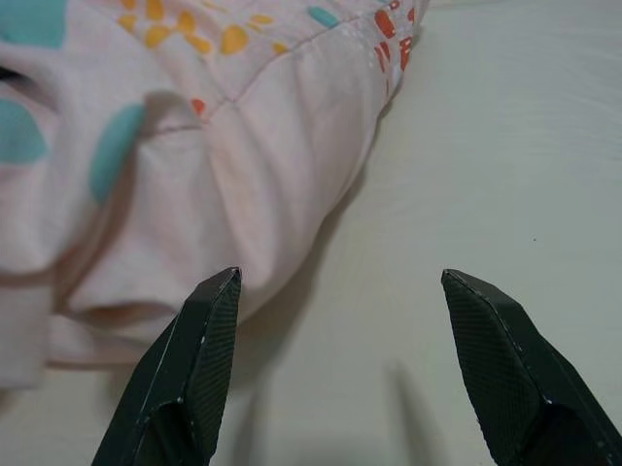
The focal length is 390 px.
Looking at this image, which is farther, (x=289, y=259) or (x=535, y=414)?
(x=289, y=259)

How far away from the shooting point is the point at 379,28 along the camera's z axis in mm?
299

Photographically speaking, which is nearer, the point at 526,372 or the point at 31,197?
the point at 526,372

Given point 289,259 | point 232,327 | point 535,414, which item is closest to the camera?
point 535,414

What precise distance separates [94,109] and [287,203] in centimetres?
7.1

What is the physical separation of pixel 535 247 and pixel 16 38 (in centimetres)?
26.5

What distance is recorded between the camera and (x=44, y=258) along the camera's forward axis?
97mm

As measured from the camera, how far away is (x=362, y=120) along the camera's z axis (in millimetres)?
235

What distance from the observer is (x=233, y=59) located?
0.165 m

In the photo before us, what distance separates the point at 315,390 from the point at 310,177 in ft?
0.328

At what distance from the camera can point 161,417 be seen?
6.5cm

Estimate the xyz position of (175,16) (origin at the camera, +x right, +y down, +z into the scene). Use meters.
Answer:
(-0.059, -0.093, 0.173)

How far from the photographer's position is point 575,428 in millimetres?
64

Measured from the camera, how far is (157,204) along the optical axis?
111 millimetres

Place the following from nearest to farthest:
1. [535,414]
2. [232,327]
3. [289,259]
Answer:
[535,414]
[232,327]
[289,259]

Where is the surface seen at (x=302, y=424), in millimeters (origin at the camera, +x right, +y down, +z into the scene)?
(-3, 88, 175)

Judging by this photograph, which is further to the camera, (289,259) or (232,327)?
(289,259)

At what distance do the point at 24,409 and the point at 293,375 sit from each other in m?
0.110

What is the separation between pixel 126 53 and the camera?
0.385 feet

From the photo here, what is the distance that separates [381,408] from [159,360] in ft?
0.433

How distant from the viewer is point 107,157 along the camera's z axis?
10.0cm

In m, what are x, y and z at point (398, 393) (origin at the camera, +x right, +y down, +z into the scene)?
(0.041, 0.075, 0.178)

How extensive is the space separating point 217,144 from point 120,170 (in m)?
0.040
